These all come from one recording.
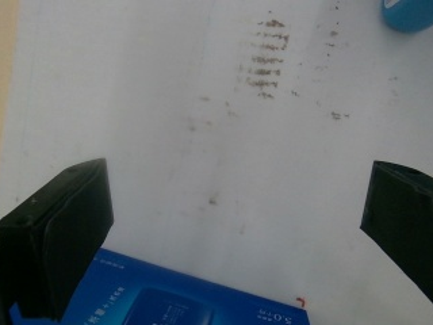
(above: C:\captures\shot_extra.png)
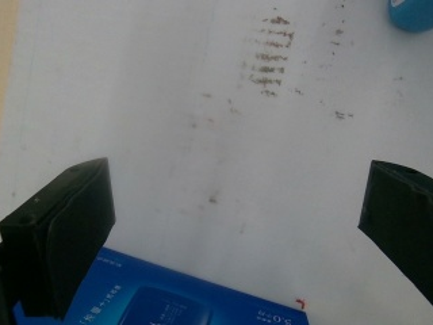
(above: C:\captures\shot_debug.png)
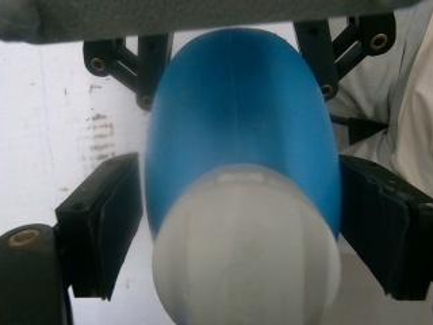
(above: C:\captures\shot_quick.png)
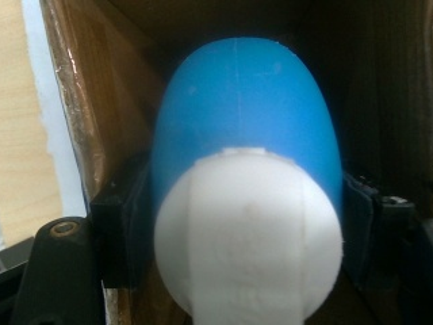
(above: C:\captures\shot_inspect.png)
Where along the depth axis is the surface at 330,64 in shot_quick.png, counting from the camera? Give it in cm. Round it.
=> 9 centimeters.
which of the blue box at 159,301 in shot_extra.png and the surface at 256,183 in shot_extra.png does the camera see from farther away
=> The surface at 256,183 in shot_extra.png.
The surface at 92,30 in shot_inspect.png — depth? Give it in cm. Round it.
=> 9 centimeters.
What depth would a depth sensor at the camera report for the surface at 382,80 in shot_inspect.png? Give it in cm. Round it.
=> 10 centimeters.
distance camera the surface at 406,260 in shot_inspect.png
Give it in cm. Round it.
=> 7 centimeters.
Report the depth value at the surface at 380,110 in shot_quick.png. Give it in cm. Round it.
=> 47 centimeters.
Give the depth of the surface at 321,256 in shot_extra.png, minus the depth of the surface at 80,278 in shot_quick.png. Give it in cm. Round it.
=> 20 centimeters.
